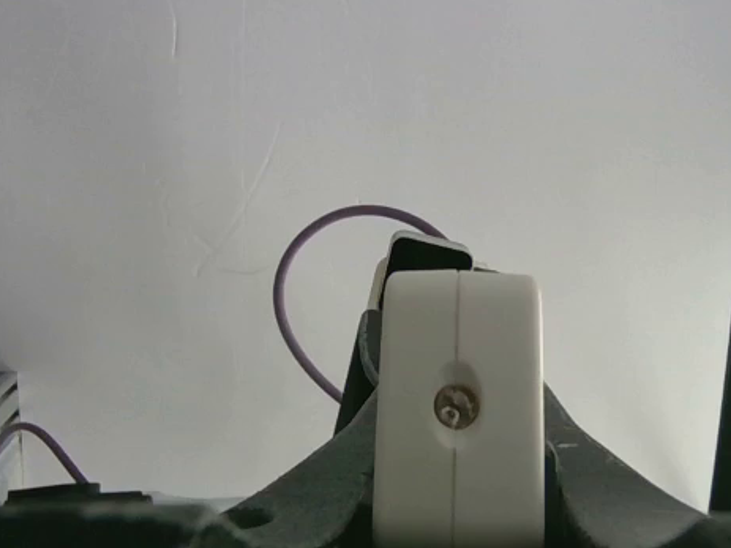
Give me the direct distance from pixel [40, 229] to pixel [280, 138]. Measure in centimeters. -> Estimated: 26.5 cm.
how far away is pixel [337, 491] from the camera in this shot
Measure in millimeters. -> I'd say 83 mm.
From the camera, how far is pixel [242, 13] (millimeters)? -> The camera is 772 mm from pixel [242, 13].
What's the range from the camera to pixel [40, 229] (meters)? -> 0.768 m.
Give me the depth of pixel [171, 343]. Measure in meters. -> Pixel [171, 343] sits about 0.810 m away.
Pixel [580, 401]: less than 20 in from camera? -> no
